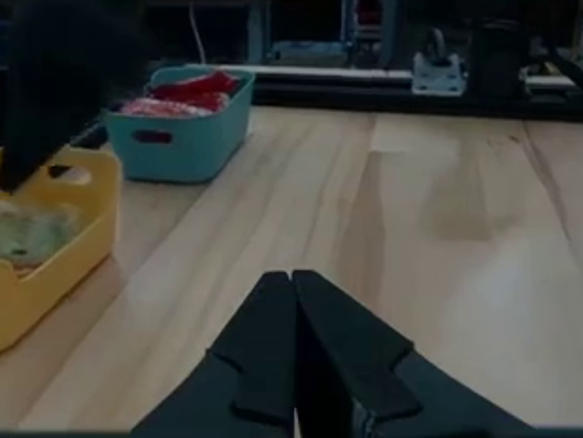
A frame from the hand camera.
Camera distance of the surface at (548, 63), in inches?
~25.6in
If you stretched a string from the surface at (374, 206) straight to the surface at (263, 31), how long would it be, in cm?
~234.7cm
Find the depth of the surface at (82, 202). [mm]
~396mm
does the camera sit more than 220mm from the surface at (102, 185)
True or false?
true
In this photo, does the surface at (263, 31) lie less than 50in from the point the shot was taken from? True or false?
false
